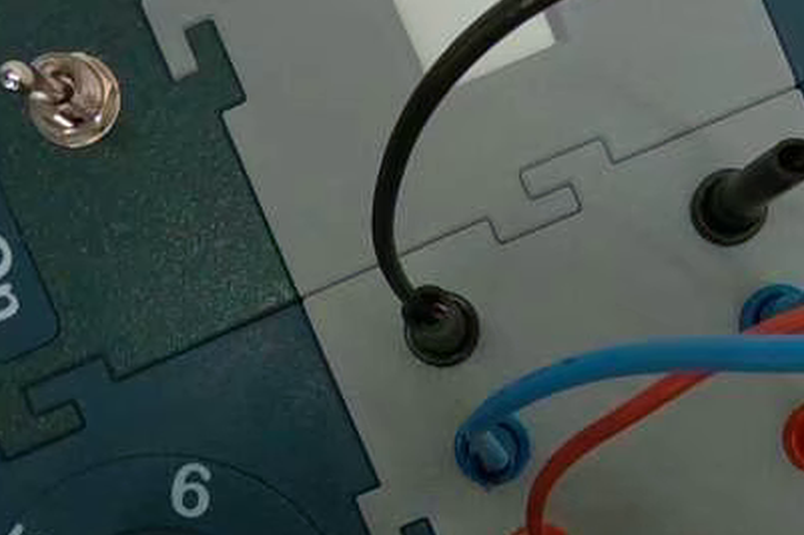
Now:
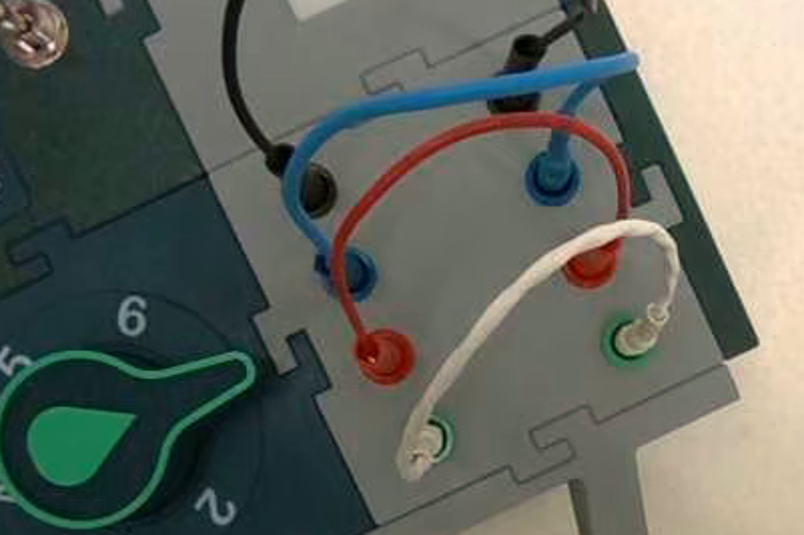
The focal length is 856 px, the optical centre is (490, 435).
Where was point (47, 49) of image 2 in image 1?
[91, 123]
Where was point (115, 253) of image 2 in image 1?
[171, 404]
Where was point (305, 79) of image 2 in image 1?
[442, 173]
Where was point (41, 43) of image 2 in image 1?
[82, 115]
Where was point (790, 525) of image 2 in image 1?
out of view
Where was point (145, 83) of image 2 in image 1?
[222, 171]
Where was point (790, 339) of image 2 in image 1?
out of view
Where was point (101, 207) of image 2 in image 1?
[154, 340]
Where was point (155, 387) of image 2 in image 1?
out of view
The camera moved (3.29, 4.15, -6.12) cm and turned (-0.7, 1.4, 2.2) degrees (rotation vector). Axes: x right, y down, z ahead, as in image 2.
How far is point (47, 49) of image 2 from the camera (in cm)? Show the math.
Same point in image 1: (91, 123)
Lens distortion: small
Corrected for the turn = (91, 123) rotated by (0.7, -1.4, -2.2) degrees = (51, 124)
Parallax in y = 124 − 49 = 75 px
Pixels from centre = 124 − 435 = -311 px
Depth = (focal length × move down − pixels from centre × move ahead) ÷ parallax = (856 × 4.15 − (-311) × (-6.12)) ÷ 75 = (3552.4 − 1903.32) ÷ 75 = 1649.08 ÷ 75 = 22.0 cm
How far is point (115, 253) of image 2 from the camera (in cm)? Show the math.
Same point in image 1: (171, 404)
Lens distortion: small
Corrected for the turn = (171, 404) rotated by (0.7, -1.4, -2.2) degrees = (146, 406)
Parallax in y = 406 − 253 = 153 px
Pixels from centre = 406 − 435 = -29 px
Depth = (focal length × move down − pixels from centre × move ahead) ÷ parallax = (856 × 4.15 − (-29) × (-6.12)) ÷ 153 = (3552.4 − 177.48) ÷ 153 = 3374.92 ÷ 153 = 22.1 cm
